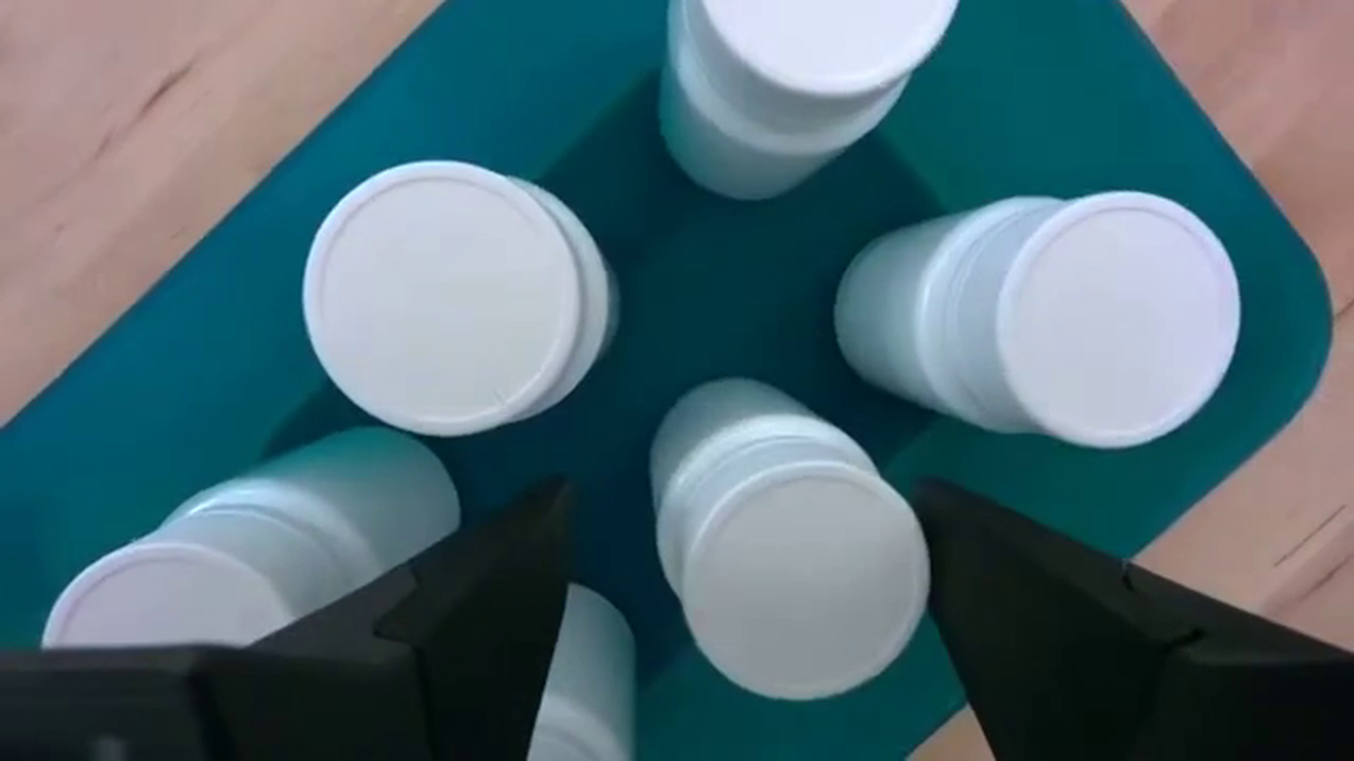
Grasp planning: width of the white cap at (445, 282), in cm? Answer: 3.4
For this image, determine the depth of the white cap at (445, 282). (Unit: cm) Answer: 8.6
